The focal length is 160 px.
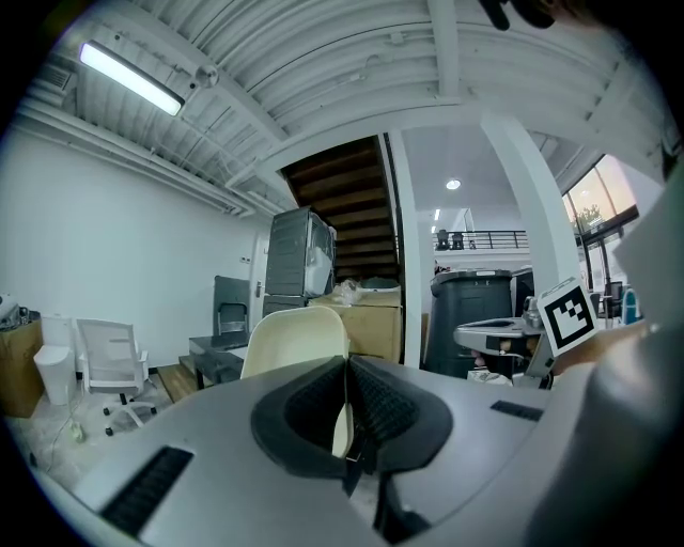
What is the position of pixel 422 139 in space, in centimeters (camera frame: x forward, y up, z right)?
(267.9, 293.7, 169.4)

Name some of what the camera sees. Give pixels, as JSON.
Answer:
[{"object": "cream chair", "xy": [293, 343]}]

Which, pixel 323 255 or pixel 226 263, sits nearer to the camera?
pixel 323 255

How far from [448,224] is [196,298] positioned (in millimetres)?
7453

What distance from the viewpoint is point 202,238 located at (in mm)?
1962

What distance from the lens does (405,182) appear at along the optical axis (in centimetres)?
105.7

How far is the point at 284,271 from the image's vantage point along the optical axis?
142.0cm

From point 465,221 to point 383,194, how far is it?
5.094 metres

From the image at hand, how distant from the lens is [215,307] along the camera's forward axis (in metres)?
2.028

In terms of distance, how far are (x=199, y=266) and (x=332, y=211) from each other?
214.9 cm

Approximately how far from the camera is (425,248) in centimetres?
174.6

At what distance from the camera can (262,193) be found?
7.395ft

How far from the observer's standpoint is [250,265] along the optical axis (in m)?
2.804

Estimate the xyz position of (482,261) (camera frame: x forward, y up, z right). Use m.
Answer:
(4.531, 0.468, 4.729)

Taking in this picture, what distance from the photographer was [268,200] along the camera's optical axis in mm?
2315

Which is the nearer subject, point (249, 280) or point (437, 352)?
point (437, 352)

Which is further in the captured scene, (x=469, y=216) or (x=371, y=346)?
(x=469, y=216)

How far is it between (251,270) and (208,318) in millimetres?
1145
